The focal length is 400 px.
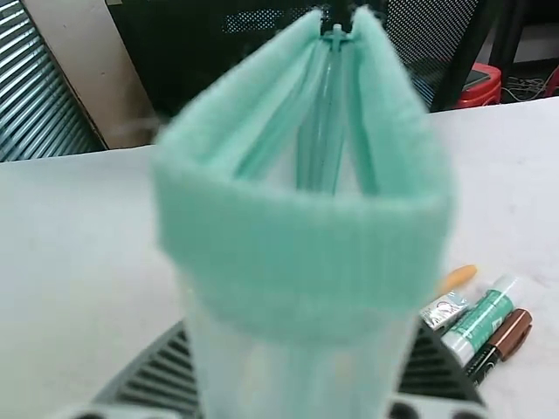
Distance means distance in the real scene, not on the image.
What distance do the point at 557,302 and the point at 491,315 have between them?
5.5 cm

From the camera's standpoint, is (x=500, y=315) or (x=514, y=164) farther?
(x=514, y=164)

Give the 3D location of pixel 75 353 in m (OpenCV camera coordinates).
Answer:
(-0.123, 0.092, 0.250)

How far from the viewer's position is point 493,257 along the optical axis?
0.923 feet

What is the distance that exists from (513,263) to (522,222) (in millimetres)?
44

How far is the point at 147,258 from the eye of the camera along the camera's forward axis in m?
0.298

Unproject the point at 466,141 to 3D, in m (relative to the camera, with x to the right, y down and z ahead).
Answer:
(0.183, -0.060, 0.372)

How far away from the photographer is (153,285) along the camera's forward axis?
0.281 meters

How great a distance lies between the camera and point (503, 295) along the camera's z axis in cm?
24.6

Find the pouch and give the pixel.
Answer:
(300, 236)

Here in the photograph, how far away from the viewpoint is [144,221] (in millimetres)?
325

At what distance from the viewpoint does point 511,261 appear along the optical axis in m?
0.278

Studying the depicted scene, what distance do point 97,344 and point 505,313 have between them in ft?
0.828

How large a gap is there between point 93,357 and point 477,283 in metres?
0.253

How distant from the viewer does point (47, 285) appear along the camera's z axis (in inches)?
11.30

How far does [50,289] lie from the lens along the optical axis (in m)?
0.284

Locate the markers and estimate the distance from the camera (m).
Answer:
(481, 316), 0.236 m

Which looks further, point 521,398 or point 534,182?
point 534,182

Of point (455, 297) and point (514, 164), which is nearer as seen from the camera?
point (455, 297)
